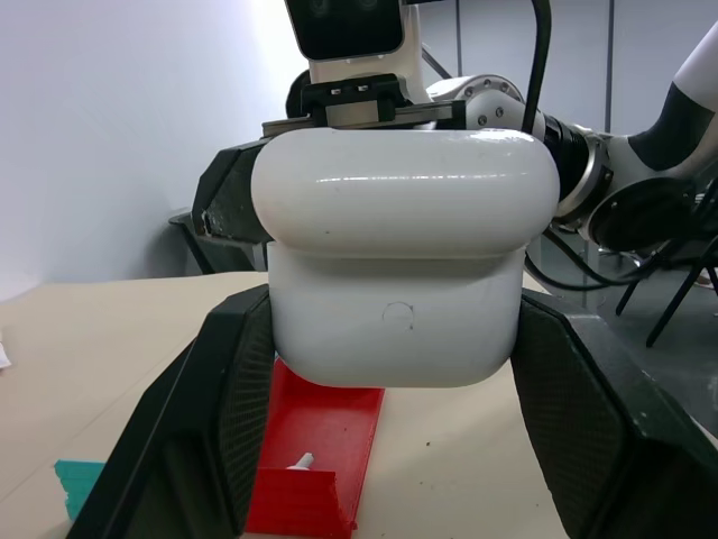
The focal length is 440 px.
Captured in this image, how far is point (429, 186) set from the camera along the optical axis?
71 mm

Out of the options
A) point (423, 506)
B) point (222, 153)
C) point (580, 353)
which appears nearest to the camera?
point (580, 353)

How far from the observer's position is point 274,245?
3.42 inches

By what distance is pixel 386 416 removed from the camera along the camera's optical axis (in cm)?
31.5

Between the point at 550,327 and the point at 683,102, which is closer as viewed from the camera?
the point at 550,327

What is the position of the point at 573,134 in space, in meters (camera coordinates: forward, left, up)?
(0.278, -0.139, 0.088)

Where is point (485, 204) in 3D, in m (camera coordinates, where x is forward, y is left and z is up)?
(0.071, -0.021, 0.011)

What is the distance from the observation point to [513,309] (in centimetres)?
8.4

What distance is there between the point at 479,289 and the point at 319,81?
0.12 meters

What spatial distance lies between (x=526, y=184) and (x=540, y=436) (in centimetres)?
4.5

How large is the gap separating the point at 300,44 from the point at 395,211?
0.12 meters

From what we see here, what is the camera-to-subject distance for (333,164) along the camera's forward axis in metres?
0.07

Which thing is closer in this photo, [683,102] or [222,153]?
[222,153]

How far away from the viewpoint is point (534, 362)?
82 millimetres

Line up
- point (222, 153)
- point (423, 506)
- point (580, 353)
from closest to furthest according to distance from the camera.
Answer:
point (580, 353) < point (222, 153) < point (423, 506)

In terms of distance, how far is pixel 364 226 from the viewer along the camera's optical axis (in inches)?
2.86

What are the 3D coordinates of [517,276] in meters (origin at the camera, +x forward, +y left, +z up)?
(0.084, -0.031, -0.001)

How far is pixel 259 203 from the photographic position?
78 mm

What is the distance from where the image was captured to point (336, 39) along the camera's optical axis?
6.15 inches

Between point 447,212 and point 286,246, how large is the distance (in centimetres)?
2.9

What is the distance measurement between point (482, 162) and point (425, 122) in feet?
0.35

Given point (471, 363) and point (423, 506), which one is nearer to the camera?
point (471, 363)

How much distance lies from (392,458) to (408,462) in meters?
0.01
